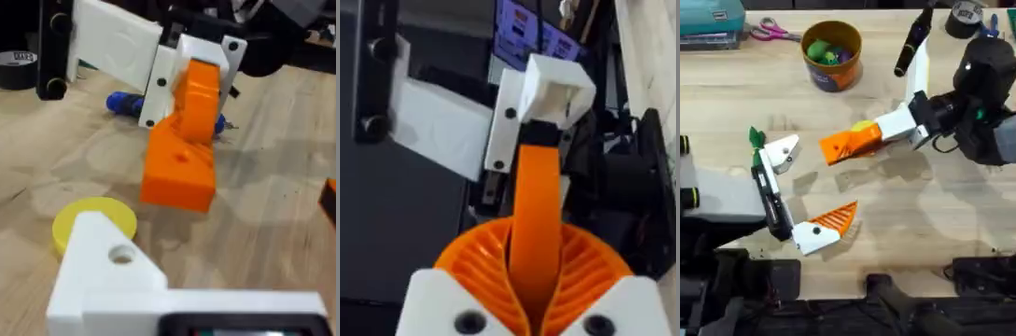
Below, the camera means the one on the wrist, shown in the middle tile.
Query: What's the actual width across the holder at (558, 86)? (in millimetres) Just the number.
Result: 45
